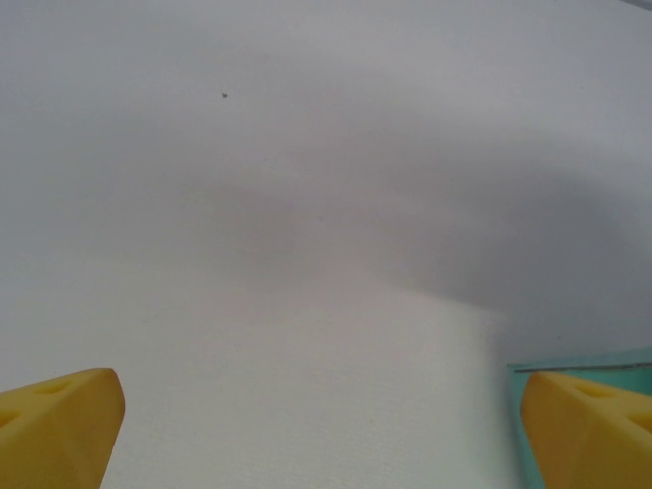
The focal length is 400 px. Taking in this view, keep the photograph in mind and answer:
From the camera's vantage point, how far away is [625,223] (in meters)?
0.360

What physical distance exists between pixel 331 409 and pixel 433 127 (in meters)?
0.242

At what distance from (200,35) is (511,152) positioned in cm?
28.4

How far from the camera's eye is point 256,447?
24.2 centimetres

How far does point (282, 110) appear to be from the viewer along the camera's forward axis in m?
0.316

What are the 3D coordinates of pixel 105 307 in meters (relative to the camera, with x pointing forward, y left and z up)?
(0.247, 0.135, -0.039)

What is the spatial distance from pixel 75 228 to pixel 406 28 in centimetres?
32.8

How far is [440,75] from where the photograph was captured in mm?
364

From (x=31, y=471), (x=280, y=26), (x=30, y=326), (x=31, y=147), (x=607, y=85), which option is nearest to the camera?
(x=31, y=471)

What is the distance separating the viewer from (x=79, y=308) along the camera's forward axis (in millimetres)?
244

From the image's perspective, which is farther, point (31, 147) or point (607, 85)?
point (607, 85)

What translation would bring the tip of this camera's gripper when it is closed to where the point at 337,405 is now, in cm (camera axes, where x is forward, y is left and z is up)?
(16.6, -0.8, -7.0)

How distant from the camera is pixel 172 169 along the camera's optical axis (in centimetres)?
28.2

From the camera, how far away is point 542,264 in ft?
1.074

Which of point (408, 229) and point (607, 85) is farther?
point (607, 85)

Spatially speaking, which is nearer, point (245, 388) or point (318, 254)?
point (245, 388)

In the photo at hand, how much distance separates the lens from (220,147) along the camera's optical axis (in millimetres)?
295

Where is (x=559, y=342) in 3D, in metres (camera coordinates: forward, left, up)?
(0.309, -0.185, -0.077)

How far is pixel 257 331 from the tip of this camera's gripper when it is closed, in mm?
176

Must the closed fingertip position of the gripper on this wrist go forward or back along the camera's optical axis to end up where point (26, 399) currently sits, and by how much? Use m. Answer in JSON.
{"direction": "back", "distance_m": 0.019}

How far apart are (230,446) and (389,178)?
22.0 centimetres

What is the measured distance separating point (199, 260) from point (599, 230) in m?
0.340

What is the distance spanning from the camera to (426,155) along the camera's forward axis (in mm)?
334

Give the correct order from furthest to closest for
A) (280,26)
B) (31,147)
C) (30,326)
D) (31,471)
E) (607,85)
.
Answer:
(607,85) > (280,26) > (31,147) > (30,326) > (31,471)

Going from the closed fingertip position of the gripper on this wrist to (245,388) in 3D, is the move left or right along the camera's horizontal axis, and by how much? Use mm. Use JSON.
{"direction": "left", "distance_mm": 51}

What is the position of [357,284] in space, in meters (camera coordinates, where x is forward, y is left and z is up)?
(0.287, -0.025, -0.029)

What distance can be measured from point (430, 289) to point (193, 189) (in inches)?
7.36
